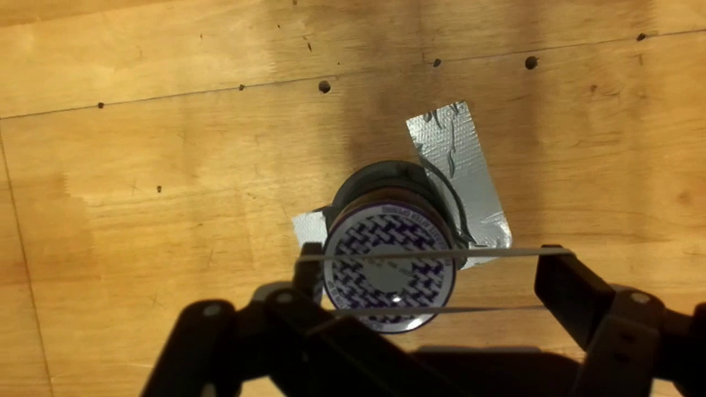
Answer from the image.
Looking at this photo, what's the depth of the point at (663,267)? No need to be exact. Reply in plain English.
The point at (663,267) sits 30 centimeters from the camera.
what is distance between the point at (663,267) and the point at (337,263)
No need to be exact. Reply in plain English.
The actual distance between the point at (663,267) and the point at (337,263) is close to 26 centimeters.
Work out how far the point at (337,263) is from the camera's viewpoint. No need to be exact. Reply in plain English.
The distance from the camera to the point at (337,263) is 19 centimeters.
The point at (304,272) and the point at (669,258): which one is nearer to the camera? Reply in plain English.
Comparing the point at (304,272) and the point at (669,258), the smaller distance from the camera belongs to the point at (304,272).
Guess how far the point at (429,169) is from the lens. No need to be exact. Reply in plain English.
The estimated depth of the point at (429,169) from the camera is 32 centimeters.
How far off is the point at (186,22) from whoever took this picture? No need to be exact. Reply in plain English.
The image puts the point at (186,22) at a depth of 33 centimeters.
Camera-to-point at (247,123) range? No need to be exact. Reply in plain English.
The depth at the point at (247,123) is 33 centimeters.
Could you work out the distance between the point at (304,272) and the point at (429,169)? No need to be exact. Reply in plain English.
The direct distance between the point at (304,272) and the point at (429,169) works out to 20 centimeters.
